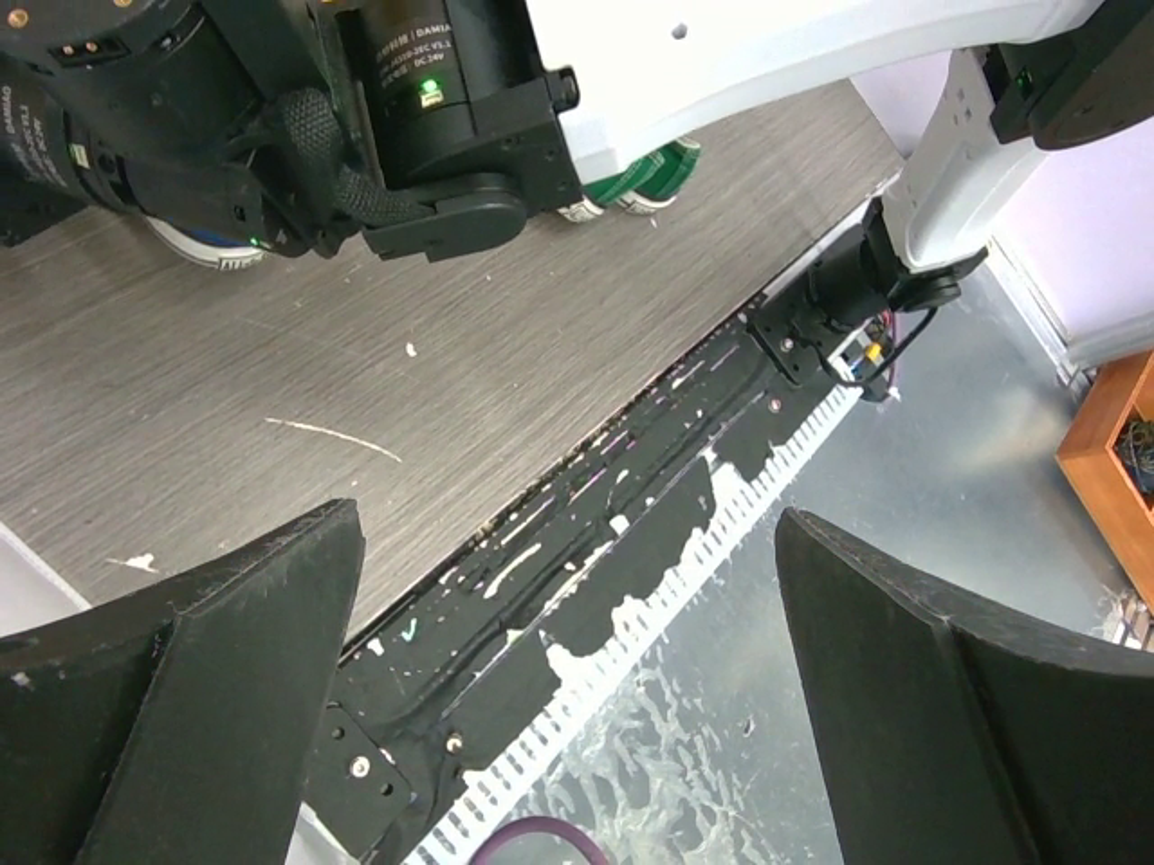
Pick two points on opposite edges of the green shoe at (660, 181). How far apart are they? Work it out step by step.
Physical size ≈ 7.5 cm
Endpoints: (633, 214), (695, 141)
Size in pixels = √((695 − 633)² + (214 − 141)²) = 96 px
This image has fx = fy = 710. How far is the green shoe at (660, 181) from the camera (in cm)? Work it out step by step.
Depth = focal length × physical size / size in pixels = 710 × 7.5 / 96 = 55.5 cm
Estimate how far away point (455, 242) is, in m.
0.240
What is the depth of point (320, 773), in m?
0.362
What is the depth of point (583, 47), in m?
0.212
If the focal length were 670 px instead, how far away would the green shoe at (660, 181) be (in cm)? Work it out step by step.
Depth = focal length × physical size / size in pixels = 670 × 7.5 / 96 = 52.3 cm
